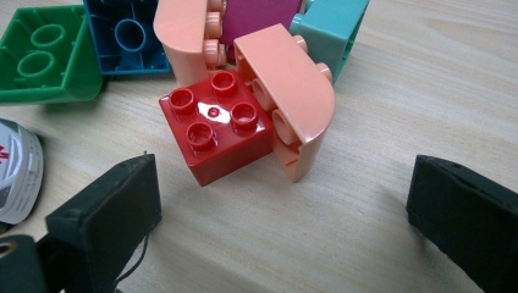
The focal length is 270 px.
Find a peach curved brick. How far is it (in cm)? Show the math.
Location: (288, 82)
Opposite edges: (265, 110), (332, 80)
Apparent span = √((332 − 265)² + (110 − 80)²) = 73 px
True span ≈ 2.4 cm
Distance from the camera = focal length × true span ÷ apparent span = 270 × 2.4 ÷ 73 = 8.9 cm
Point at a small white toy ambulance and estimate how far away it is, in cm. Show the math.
Location: (20, 147)
Opposite edges: (21, 127), (21, 220)
Apparent span = 220 − 127 = 93 px
True span ≈ 3.5 cm
Distance from the camera = focal length × true span ÷ apparent span = 270 × 3.5 ÷ 93 = 10.2 cm
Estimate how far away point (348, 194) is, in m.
0.100
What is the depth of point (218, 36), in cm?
10.8
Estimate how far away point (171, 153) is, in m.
0.109
